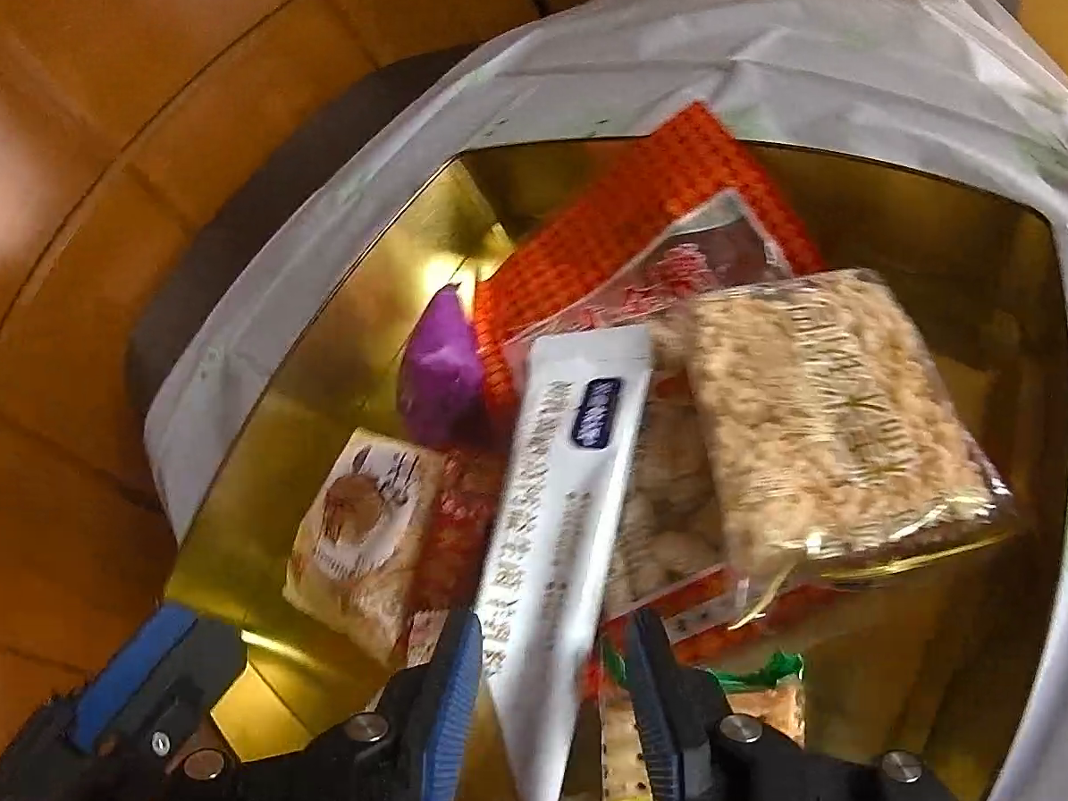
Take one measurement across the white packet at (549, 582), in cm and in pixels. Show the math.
True size ≈ 3.5 cm
Endpoints: (485, 568), (603, 594)
Size in the image = sqrt((603 - 485)^2 + (594 - 568)^2) = 121 px
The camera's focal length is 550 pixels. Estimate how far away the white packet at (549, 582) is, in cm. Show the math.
Depth = focal length * true size / size in the image = 550 * 3.5 / 121 = 15.9 cm
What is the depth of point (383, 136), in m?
0.425
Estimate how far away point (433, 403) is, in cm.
20.4
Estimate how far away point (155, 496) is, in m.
0.725
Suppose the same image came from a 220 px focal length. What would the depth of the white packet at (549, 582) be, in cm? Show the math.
Depth = focal length * true size / size in the image = 220 * 3.5 / 121 = 6.4 cm
